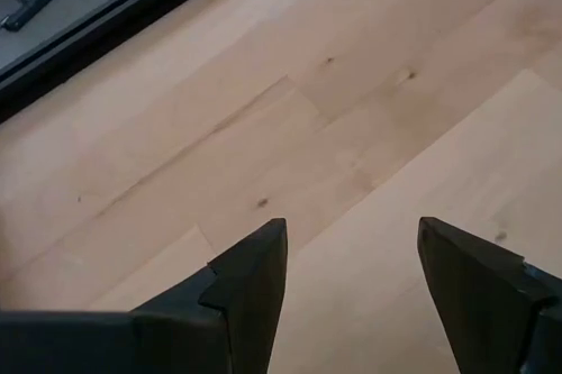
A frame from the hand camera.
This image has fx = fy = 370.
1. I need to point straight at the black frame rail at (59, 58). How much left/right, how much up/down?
left by 0.191 metres, up by 0.046 metres
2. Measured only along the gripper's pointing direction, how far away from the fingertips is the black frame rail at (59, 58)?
around 0.167 metres
